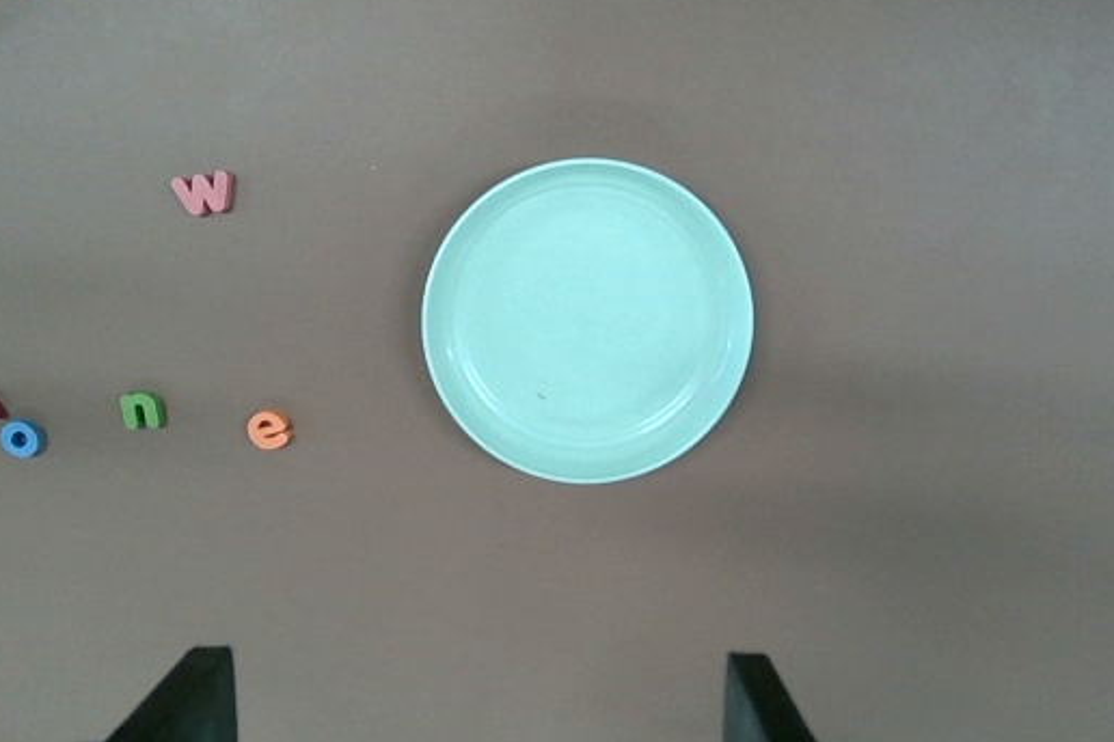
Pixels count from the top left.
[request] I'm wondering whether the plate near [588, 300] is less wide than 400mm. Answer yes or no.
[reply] Yes.
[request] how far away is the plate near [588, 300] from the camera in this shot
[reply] 51.7cm.
